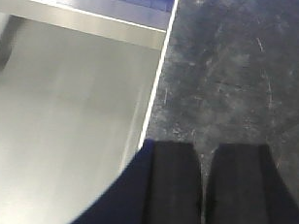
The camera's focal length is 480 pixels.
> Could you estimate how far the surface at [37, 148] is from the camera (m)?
1.096 m
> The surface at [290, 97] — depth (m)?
0.255 m
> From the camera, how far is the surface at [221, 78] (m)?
0.256 m
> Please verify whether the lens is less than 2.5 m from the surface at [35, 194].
yes
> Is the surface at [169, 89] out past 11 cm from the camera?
yes
